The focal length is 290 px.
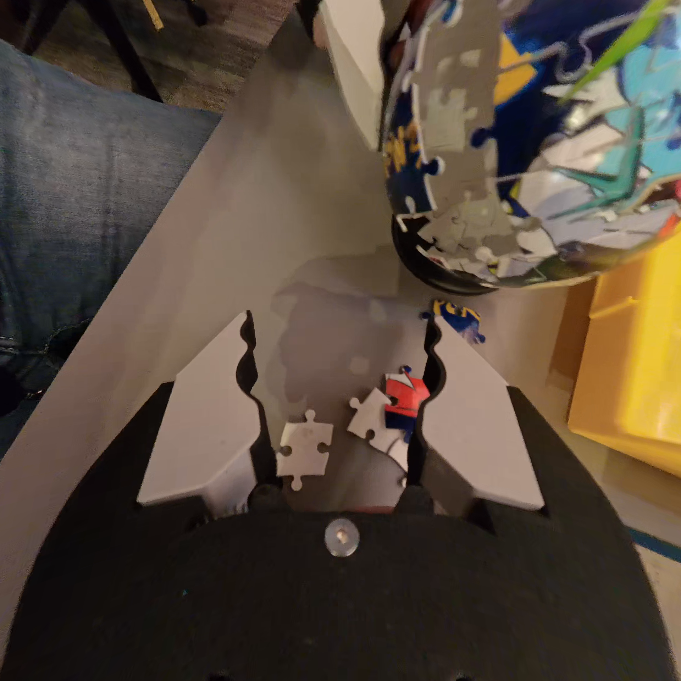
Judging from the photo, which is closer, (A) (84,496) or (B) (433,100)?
(A) (84,496)

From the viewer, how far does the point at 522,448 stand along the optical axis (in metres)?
0.069

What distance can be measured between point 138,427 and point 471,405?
8.9 centimetres

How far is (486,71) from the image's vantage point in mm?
79

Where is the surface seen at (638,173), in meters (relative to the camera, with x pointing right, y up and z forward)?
(0.078, 0.044, 0.075)

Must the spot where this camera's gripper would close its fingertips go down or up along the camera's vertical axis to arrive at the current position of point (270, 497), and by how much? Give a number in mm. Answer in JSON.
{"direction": "down", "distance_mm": 47}

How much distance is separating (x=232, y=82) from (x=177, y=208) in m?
1.311

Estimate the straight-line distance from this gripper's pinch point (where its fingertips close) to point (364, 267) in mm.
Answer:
46

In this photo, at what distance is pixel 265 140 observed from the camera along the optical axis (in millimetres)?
202

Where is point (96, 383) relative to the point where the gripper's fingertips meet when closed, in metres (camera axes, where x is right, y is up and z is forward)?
(-0.137, -0.039, 0.007)

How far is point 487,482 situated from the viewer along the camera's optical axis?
0.062 m

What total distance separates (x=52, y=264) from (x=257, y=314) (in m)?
0.204

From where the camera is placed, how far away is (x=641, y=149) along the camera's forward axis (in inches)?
2.83

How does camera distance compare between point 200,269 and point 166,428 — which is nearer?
point 166,428

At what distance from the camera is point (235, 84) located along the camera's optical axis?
1088 millimetres

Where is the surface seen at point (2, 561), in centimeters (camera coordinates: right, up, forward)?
(-16.3, -10.6, 13.8)

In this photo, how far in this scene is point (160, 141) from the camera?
25.5cm

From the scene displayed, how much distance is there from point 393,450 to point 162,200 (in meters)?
0.284

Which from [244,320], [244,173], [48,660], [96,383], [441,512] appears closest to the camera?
[48,660]

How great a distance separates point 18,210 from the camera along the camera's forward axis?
0.218 metres

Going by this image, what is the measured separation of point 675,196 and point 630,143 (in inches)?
0.95

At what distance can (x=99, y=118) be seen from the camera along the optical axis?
0.241 metres

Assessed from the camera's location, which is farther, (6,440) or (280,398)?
(6,440)

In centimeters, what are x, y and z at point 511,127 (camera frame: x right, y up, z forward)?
(4.7, 5.9, 7.9)

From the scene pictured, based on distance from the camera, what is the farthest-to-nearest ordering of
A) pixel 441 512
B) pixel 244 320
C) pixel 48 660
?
pixel 244 320 → pixel 441 512 → pixel 48 660

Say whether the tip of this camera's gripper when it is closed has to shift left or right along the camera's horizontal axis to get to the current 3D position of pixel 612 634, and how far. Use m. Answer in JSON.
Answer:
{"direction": "right", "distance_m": 0.040}

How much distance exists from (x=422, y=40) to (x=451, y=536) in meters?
0.135
